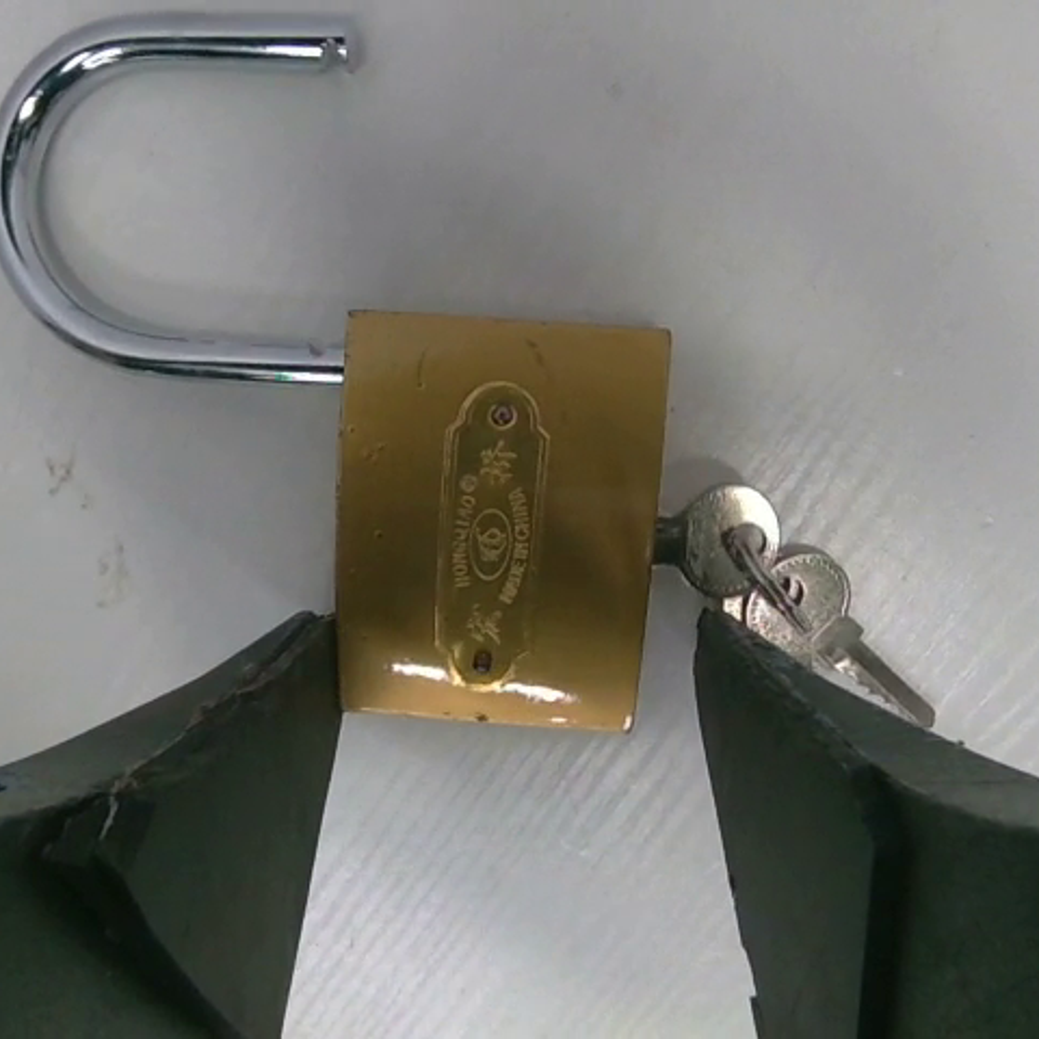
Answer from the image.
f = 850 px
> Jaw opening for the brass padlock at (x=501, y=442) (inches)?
approx. 1.9 in
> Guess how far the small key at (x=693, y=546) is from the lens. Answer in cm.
approx. 14.6 cm
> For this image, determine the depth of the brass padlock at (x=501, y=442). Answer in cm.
approx. 13.0 cm
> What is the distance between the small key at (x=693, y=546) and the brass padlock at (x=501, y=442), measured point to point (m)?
approx. 0.040 m
